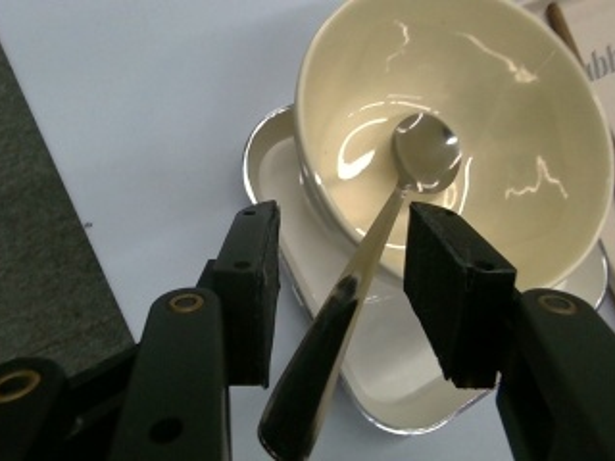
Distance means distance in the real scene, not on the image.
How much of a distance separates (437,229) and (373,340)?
0.11m

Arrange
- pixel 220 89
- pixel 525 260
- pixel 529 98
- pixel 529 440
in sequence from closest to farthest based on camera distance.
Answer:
pixel 529 440
pixel 525 260
pixel 529 98
pixel 220 89

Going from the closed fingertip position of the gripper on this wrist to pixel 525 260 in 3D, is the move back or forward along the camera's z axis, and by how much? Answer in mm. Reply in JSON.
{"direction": "forward", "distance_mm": 44}

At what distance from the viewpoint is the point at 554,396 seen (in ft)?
0.19

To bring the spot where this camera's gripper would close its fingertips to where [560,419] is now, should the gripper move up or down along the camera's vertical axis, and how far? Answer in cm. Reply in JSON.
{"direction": "down", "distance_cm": 2.4}

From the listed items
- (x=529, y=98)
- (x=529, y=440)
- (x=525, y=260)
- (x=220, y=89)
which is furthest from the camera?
(x=220, y=89)

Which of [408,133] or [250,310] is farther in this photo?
[408,133]

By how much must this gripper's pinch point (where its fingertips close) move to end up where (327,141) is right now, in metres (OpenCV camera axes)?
(0.001, -0.042, 0.074)

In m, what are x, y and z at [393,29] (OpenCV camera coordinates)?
(0.034, -0.080, 0.166)

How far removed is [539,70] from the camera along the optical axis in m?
0.17

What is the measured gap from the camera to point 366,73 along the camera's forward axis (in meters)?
0.18

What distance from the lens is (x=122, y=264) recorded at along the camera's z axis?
0.575 feet

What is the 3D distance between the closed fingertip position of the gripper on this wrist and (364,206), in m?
0.08

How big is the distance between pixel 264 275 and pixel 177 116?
135 mm

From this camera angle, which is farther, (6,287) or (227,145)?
(6,287)

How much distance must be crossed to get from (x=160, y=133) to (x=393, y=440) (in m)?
0.17

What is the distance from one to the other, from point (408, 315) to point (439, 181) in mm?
65

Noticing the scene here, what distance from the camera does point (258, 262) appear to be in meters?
0.08

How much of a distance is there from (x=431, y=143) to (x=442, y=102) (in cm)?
2.1

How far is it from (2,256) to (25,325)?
0.445ft

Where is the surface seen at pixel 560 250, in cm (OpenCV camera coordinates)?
(9.1, 0.7, 15.1)

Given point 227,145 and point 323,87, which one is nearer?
point 323,87

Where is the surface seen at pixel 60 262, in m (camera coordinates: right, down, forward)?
(-0.468, 0.060, 0.779)

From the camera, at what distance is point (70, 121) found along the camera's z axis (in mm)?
181

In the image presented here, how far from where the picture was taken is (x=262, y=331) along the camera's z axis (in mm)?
81

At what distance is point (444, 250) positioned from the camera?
8.7 cm

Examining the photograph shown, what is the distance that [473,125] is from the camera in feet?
0.65
